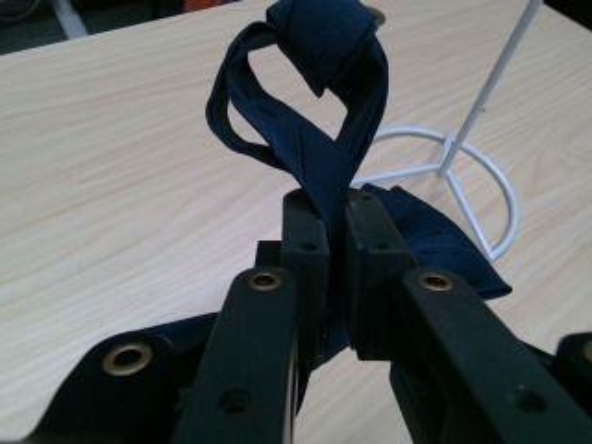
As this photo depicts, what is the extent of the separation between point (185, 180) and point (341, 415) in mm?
191

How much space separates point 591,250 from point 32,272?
0.388 metres

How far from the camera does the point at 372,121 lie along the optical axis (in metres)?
0.112

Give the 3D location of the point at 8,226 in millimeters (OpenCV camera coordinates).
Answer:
(-188, 3, 262)

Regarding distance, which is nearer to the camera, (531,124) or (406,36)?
(531,124)

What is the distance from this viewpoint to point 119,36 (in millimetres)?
396

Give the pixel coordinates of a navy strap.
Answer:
(315, 111)

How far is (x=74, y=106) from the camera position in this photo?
332 millimetres

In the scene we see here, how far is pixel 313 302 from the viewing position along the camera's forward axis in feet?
0.277

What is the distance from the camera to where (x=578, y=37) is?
1.585 feet

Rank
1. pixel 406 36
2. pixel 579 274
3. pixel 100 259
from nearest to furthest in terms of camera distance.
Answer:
pixel 100 259 → pixel 579 274 → pixel 406 36

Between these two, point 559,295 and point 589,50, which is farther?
point 589,50

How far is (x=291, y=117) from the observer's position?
0.356 ft

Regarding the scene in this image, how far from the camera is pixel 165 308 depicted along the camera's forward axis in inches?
9.54

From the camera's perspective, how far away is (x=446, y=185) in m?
0.319

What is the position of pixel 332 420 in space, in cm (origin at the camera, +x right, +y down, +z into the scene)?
(1.9, 10.7, 21.6)

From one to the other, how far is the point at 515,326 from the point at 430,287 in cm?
22.4

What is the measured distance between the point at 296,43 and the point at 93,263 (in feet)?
0.687
